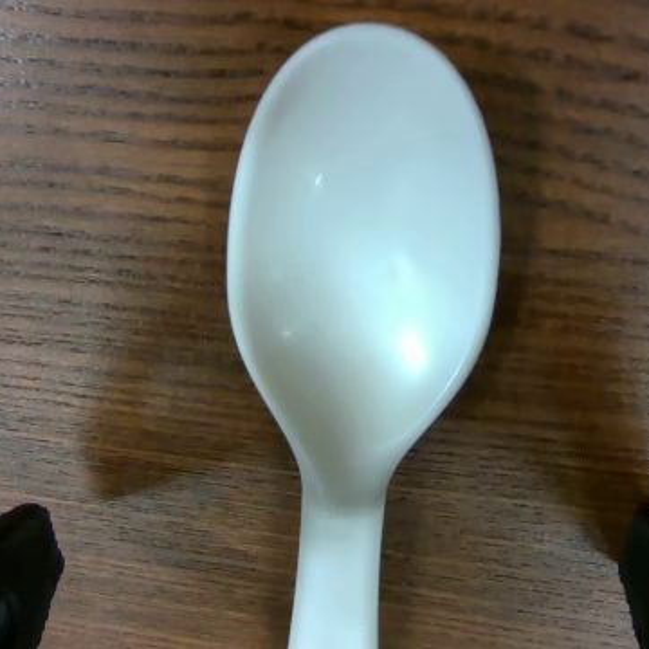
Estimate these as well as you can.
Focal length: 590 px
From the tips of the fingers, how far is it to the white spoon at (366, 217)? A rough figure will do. 2in.
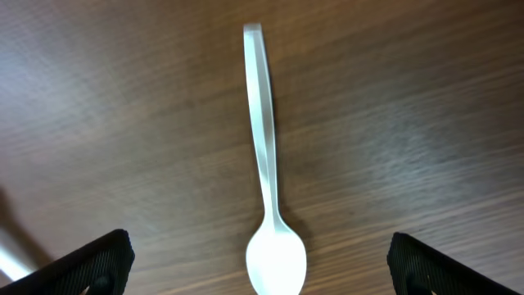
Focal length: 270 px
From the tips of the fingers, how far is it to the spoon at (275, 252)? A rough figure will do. 3in.
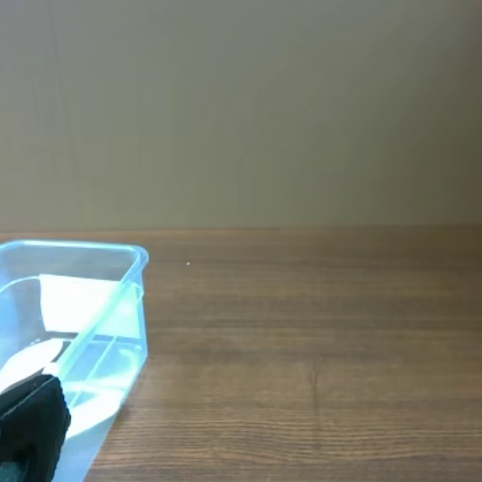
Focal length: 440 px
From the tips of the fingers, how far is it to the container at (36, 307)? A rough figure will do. 14in.
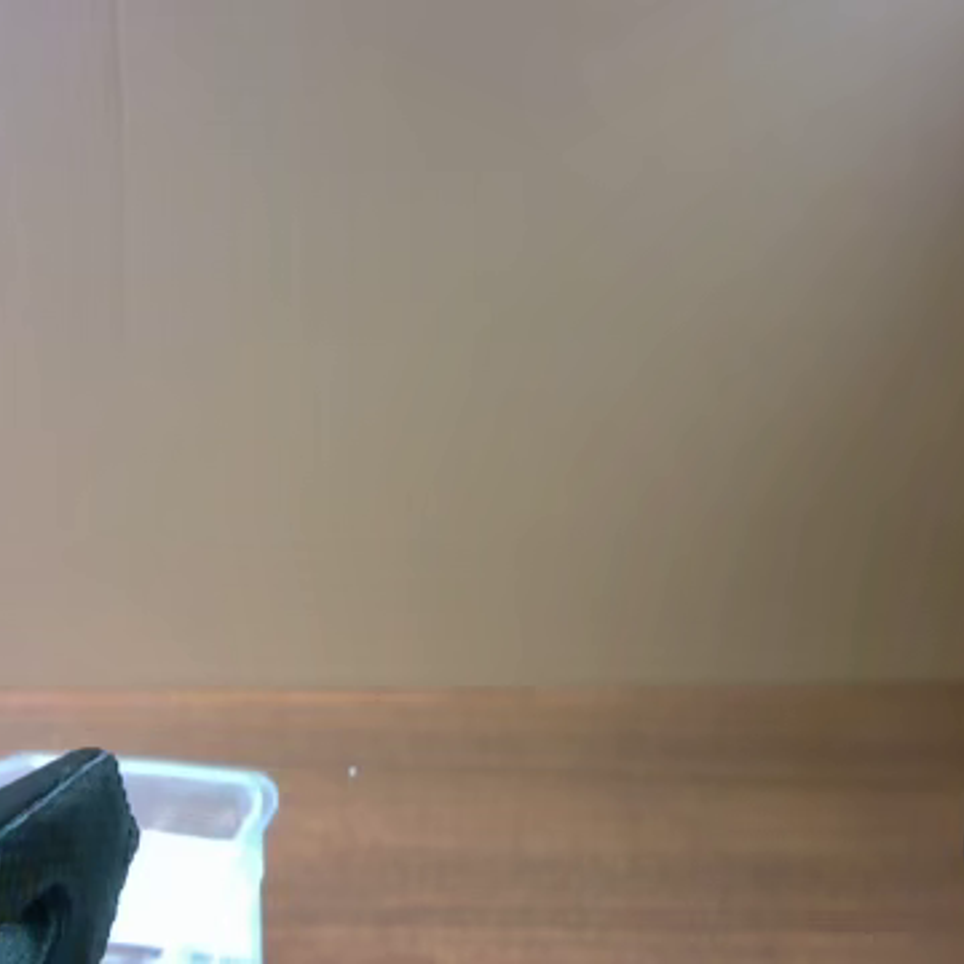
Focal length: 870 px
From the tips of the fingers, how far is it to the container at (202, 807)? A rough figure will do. 13in.
